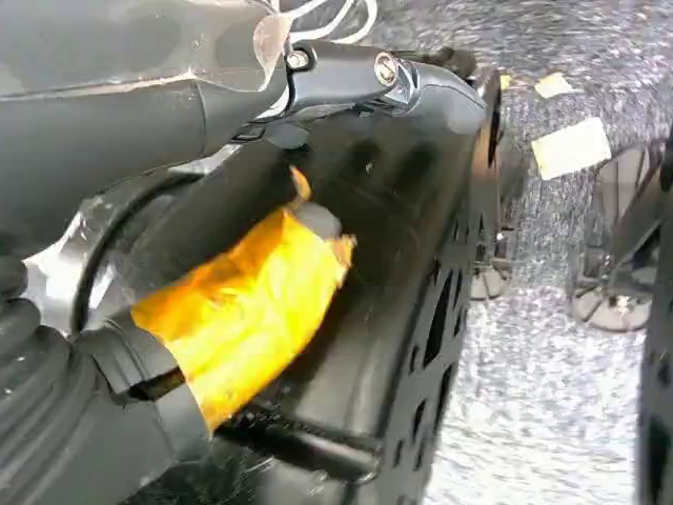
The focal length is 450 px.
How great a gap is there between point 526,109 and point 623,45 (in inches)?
4.42

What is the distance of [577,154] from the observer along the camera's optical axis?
500mm

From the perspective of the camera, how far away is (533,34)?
1.622 feet

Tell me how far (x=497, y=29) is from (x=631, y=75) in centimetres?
15.2

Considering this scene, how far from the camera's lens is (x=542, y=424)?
0.572 m

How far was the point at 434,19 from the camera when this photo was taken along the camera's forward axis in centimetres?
53.5

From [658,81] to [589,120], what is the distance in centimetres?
7.3

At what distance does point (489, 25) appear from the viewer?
20.11 inches

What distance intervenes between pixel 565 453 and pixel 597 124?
41.2 cm

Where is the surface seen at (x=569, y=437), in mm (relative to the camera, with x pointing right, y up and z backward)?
(298, -237, -558)

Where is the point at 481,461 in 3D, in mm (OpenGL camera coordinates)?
(204, -295, -623)

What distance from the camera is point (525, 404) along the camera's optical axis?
1.898 ft

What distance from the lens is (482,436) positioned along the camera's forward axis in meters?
0.615

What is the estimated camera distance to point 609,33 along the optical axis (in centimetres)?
46.4

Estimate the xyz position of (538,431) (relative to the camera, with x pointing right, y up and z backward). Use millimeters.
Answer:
(266, -236, -576)

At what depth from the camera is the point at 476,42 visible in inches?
20.57

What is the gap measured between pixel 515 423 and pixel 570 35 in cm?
48.1

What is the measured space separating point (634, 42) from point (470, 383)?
449 mm
